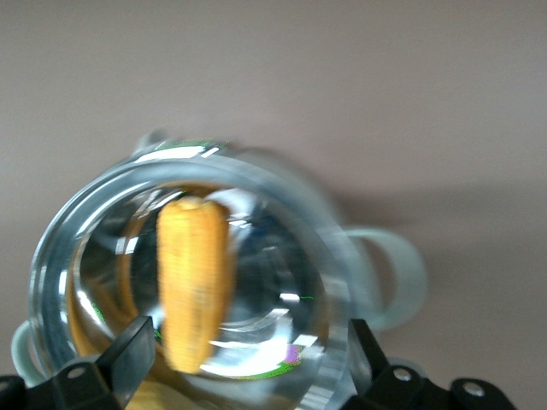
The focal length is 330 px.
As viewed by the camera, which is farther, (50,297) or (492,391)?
(50,297)

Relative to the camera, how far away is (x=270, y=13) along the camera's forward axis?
1.019 feet

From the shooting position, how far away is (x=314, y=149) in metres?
0.32

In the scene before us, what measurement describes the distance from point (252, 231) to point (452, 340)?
24.1 cm

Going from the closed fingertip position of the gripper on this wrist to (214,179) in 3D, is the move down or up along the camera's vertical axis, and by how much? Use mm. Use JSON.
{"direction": "up", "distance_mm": 79}

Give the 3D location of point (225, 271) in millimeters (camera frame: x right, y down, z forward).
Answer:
(-38, 49, 249)

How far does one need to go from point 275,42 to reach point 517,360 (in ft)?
1.29

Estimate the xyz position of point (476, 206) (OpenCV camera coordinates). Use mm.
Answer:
(192, 0, 313)

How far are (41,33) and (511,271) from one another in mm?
527

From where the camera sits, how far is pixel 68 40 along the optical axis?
1.097 ft

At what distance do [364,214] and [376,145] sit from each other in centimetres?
6.8

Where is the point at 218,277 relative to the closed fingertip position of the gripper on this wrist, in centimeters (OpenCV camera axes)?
(-3.1, -0.8, 7.9)

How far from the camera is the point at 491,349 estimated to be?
33.0cm

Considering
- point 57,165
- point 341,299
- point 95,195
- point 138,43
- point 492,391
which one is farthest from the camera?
point 57,165

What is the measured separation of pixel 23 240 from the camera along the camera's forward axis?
0.37m

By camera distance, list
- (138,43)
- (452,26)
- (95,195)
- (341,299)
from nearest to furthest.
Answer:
1. (95,195)
2. (341,299)
3. (452,26)
4. (138,43)

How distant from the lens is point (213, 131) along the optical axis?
13.06 inches

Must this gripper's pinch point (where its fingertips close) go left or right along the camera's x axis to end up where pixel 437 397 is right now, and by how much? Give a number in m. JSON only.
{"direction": "right", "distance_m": 0.060}

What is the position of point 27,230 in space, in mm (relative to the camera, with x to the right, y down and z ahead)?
(-279, 27, 369)

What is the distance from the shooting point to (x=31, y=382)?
303 millimetres

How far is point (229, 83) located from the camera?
0.32m

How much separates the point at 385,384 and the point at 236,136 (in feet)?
0.89

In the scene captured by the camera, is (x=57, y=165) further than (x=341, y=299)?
Yes

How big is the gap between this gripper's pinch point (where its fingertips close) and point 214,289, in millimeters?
86

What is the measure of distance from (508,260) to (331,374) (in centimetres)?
20.6

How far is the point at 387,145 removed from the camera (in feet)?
1.03
